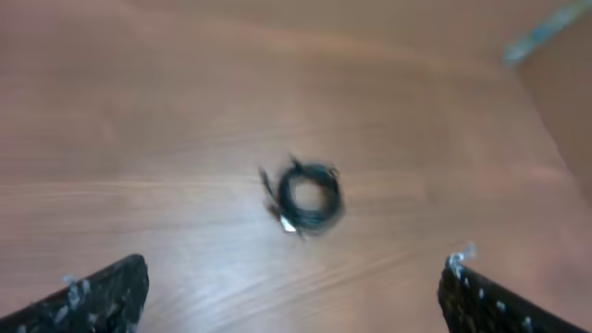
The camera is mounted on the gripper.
Which is nearer in depth, the spot at pixel <332, 237> or the spot at pixel <30, 266>?
(1) the spot at pixel <30, 266>
(2) the spot at pixel <332, 237>
(1) the spot at pixel <30, 266>
Looking at this photo, what's the depth of the spot at pixel <576, 141>?
(1) 40.6 centimetres
(2) 83.2 centimetres
(3) 19.8 centimetres
(2) 83.2 centimetres
Please tell me the depth of the spot at pixel <26, 141> as seen from the camera.
(1) 42.0 centimetres
(2) 79.6 centimetres
(1) 42.0 centimetres
Compute the depth of the spot at pixel <153, 175> in camera coordinates.
(1) 69.7 centimetres
(2) 45.9 centimetres
(2) 45.9 centimetres
Find the depth of the spot at pixel <502, 252>.
(1) 35.3 centimetres
(2) 63.5 centimetres
(3) 19.7 centimetres
(2) 63.5 centimetres
Tell me how far into the scene the spot at pixel <56, 217> sits, measured from the camera.
(1) 20.6 centimetres
(2) 39.5 centimetres
(2) 39.5 centimetres
How far off is the spot at pixel <26, 141> from the spot at pixel <56, 217>?
(1) 5.7 centimetres
(2) 12.4 centimetres
(3) 1.2 centimetres
(4) 2.6 centimetres
(2) 12.4 centimetres
